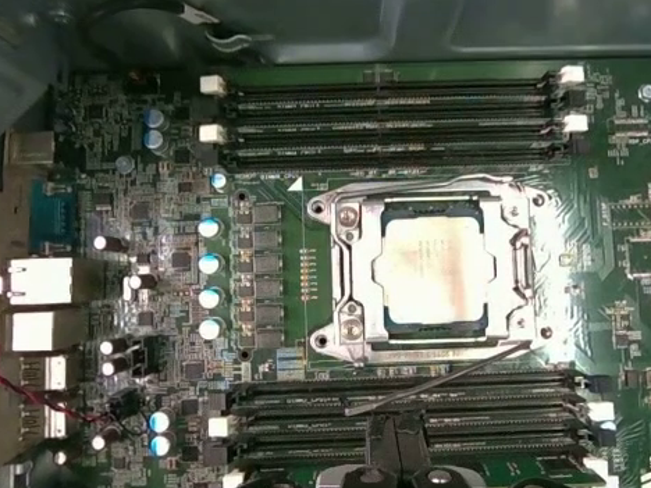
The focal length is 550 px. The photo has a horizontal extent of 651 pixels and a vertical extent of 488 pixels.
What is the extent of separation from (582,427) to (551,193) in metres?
0.097

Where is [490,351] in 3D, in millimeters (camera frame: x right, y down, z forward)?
(69, 45, 228)

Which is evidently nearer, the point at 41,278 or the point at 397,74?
the point at 41,278

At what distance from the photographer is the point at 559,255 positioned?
230 millimetres

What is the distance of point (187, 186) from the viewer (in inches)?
9.41

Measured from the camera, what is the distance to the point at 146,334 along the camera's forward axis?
23.7 cm

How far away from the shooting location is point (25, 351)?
0.703ft

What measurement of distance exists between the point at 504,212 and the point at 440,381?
76mm

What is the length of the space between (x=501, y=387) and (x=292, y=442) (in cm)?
8.9

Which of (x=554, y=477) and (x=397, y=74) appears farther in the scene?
(x=397, y=74)

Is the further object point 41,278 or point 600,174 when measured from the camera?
point 600,174

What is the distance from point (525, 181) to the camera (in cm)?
23.2

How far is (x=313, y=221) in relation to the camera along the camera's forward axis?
236mm

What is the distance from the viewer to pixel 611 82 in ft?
0.766

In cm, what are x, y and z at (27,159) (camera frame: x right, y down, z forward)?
(-11.5, -3.3, 21.8)

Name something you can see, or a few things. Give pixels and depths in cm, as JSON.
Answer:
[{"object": "motherboard", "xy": [641, 344], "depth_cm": 22.7}, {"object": "socket", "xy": [431, 269], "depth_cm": 22.5}]

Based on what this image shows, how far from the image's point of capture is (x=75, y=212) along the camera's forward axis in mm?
241

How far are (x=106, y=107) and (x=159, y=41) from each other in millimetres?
46
